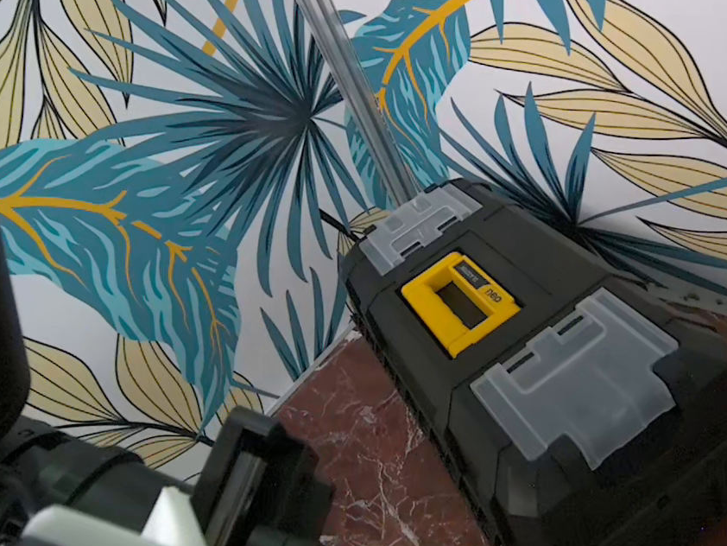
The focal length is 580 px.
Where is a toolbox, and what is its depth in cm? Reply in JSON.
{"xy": [582, 405], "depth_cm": 39.2}
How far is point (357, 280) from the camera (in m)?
0.634
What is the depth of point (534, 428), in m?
0.395
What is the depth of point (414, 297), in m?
0.562
